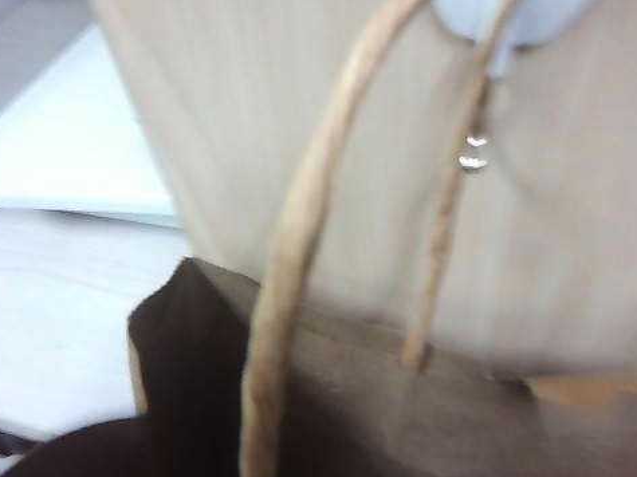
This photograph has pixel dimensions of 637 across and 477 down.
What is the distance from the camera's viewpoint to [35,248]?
1.543 ft

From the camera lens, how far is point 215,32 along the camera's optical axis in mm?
131

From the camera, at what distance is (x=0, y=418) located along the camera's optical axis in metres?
0.374

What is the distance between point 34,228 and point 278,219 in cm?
38.2

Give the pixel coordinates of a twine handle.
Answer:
(283, 268)

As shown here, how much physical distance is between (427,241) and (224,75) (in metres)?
0.065

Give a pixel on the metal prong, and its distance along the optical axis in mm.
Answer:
(475,154), 131 mm

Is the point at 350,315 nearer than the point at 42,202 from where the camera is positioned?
Yes

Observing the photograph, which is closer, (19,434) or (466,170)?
(466,170)

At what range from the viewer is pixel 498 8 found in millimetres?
103

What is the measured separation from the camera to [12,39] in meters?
0.707

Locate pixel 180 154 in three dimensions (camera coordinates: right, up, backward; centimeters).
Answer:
(-3.6, 2.2, -16.2)

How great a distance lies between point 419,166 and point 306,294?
72 millimetres

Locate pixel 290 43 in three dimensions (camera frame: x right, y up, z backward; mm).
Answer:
(-6, 40, -127)

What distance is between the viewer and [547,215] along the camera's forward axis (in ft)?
0.460

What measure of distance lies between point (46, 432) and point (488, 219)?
319 mm

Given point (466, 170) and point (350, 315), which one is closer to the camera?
point (466, 170)

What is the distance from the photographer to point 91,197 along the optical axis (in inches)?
16.75

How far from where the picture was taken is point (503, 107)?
0.122m
